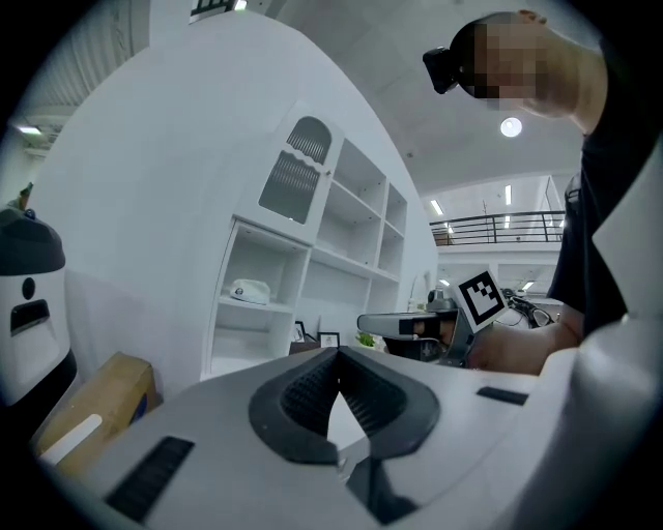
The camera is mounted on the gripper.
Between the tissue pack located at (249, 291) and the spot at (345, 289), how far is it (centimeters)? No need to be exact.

67 centimeters.

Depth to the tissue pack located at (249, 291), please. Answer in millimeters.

468 millimeters.

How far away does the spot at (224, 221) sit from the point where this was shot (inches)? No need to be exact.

17 inches.

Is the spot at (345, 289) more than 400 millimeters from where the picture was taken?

Yes.

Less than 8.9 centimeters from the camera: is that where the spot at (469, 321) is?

No.

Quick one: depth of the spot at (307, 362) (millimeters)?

82 millimeters.

